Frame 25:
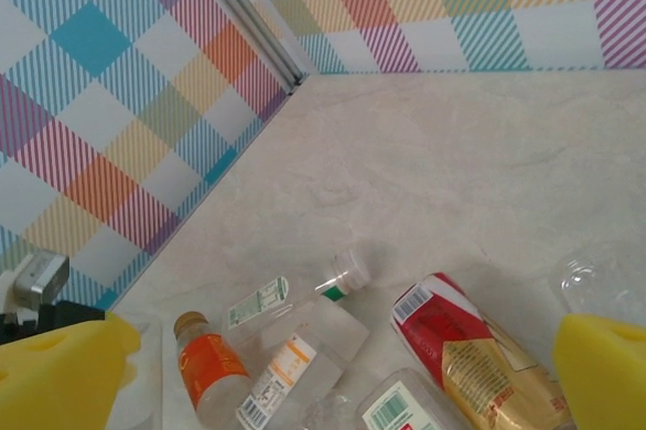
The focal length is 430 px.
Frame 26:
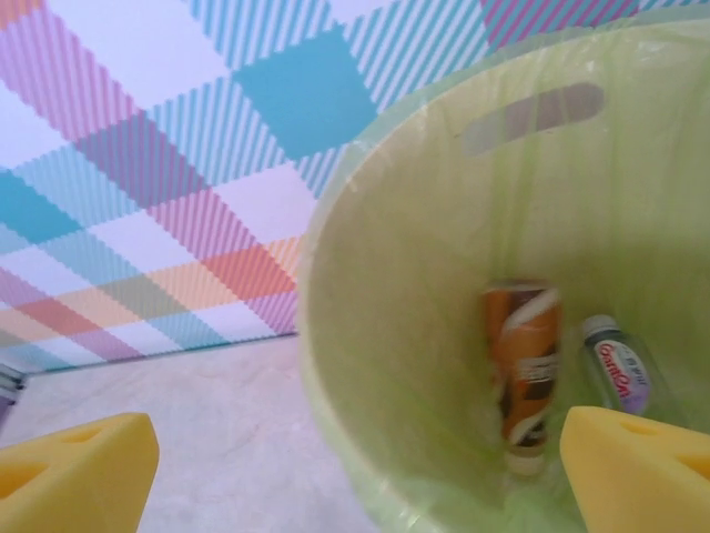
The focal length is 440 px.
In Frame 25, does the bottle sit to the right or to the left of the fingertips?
left
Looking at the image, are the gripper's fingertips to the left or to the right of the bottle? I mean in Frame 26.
left
